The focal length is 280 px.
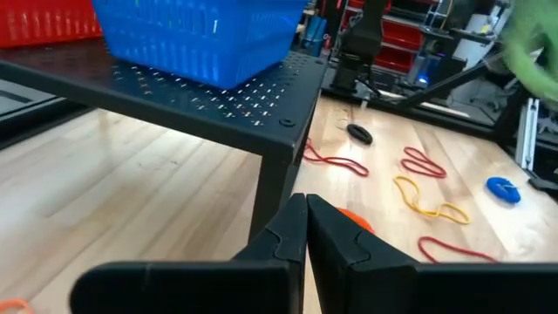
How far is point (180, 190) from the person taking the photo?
0.967 feet

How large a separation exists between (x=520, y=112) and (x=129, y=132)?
0.727 metres

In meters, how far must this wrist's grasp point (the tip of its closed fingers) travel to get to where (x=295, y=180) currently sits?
0.241

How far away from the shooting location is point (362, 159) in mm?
432

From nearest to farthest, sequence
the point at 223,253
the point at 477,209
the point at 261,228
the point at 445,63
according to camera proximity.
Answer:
the point at 261,228, the point at 223,253, the point at 477,209, the point at 445,63

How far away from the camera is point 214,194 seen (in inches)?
11.87

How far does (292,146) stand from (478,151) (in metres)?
0.569

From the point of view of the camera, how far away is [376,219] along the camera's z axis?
0.317 m

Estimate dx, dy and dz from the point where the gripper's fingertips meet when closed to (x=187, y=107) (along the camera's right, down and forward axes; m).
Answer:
(-0.060, -0.047, 0.040)

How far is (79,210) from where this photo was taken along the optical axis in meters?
0.247

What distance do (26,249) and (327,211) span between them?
0.796ft

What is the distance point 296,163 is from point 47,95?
33.5cm

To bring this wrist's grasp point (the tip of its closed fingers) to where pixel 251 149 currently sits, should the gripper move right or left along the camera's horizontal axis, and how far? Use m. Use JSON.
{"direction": "left", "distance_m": 0.025}

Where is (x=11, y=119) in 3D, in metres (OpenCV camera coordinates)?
(-0.299, -0.045, 0.310)

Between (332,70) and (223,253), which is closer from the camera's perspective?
(223,253)

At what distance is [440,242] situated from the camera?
307 millimetres

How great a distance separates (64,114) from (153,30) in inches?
11.45

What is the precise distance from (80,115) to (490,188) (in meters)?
0.602

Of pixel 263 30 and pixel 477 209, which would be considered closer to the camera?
pixel 263 30

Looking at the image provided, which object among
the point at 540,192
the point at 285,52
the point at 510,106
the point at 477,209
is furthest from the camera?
the point at 510,106

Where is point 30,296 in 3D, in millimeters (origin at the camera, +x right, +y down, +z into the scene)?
(-164, 89, 182)

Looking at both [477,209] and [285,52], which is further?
[477,209]

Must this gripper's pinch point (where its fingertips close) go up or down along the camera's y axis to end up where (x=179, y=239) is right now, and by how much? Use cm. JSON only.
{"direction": "down", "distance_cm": 5.0}

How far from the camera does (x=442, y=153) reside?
0.512 meters

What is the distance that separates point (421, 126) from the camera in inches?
24.15

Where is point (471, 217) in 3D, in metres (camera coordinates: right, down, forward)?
(0.243, 0.074, 0.358)

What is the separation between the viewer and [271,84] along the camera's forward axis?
21.3 centimetres
